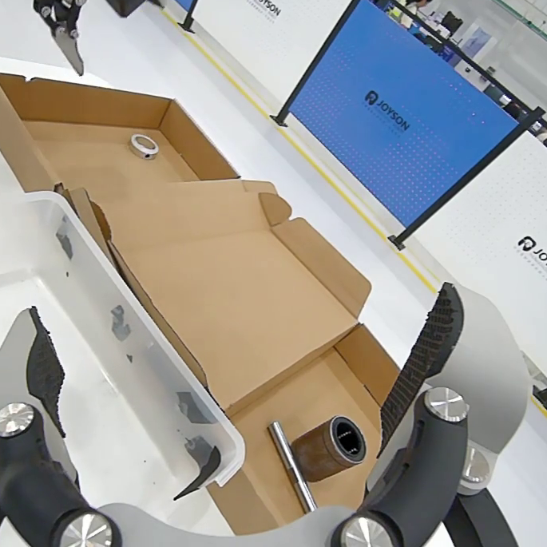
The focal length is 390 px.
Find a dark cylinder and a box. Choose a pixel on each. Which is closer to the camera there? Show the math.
Dark cylinder: at (336, 446), depth ≈ 38.3 cm
Box: at (56, 133), depth ≈ 57.4 cm
Compare the depths: 38.3 < 57.4
Closer to the camera: dark cylinder
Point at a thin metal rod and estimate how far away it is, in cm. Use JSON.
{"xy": [276, 432], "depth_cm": 43.2}
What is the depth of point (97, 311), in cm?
38.8
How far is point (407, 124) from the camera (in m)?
2.56
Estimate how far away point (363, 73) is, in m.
2.65
